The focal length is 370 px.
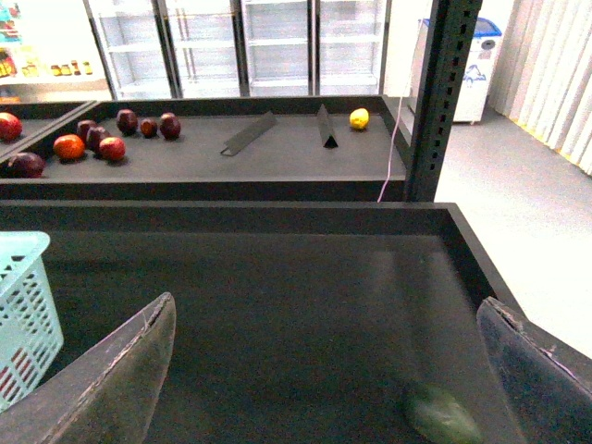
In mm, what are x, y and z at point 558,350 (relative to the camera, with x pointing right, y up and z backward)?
(55, -26, -76)

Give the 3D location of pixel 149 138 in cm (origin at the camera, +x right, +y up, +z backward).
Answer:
(-52.6, 31.6, -131.5)

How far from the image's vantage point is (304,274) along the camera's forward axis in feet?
2.294

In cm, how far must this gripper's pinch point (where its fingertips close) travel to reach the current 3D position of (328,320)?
52.1

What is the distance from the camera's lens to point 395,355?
54.3 centimetres

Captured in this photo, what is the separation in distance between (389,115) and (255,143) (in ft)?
1.600

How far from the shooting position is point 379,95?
4.691 feet

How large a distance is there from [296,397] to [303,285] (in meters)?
0.218

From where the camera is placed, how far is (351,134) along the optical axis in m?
1.291

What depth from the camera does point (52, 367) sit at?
0.520 metres

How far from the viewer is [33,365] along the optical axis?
49.0cm

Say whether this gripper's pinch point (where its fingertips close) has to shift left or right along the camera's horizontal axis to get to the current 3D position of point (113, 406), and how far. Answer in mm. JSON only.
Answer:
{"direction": "left", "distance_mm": 44}

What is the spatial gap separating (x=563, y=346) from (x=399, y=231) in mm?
734

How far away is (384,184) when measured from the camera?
84.3 cm

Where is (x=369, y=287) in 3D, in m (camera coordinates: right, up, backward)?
(0.132, -0.110, -0.666)

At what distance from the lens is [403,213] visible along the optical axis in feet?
2.525

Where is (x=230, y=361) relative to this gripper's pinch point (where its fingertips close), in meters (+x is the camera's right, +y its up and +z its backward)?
(-0.104, -0.176, -0.440)

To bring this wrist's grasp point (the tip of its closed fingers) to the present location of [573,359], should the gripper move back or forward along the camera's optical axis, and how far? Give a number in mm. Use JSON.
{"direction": "back", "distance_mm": 27}

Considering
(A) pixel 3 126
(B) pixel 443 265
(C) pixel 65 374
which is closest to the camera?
(C) pixel 65 374

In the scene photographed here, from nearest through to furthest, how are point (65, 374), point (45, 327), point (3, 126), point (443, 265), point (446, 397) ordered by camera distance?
point (65, 374) → point (446, 397) → point (45, 327) → point (443, 265) → point (3, 126)

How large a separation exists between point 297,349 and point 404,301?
210 mm

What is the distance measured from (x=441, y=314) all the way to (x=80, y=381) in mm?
623

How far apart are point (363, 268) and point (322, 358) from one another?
223 millimetres

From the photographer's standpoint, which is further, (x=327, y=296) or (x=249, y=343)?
(x=327, y=296)

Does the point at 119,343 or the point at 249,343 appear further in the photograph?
the point at 249,343

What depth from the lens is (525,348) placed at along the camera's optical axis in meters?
0.081
